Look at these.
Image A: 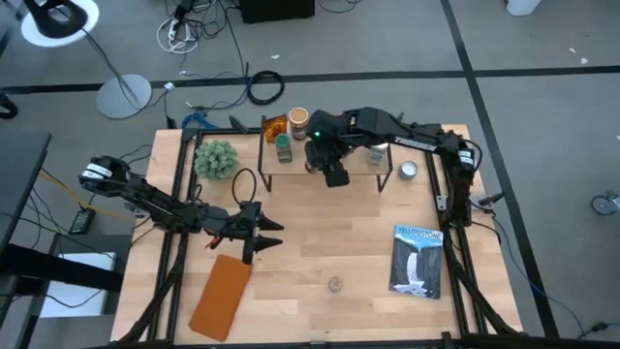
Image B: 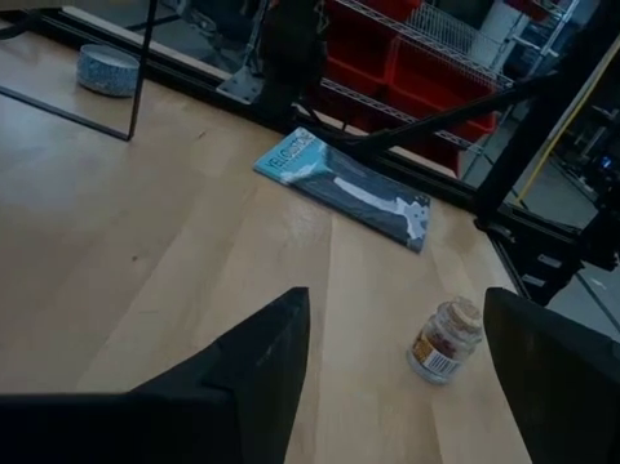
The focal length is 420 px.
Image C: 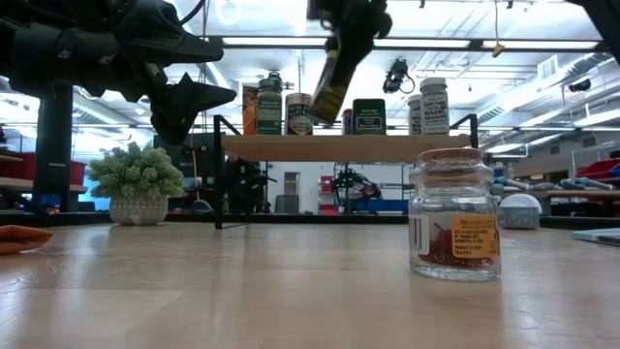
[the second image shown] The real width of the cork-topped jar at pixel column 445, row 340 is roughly 4.0 centimeters.
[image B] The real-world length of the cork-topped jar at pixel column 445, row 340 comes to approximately 6.6 centimeters.
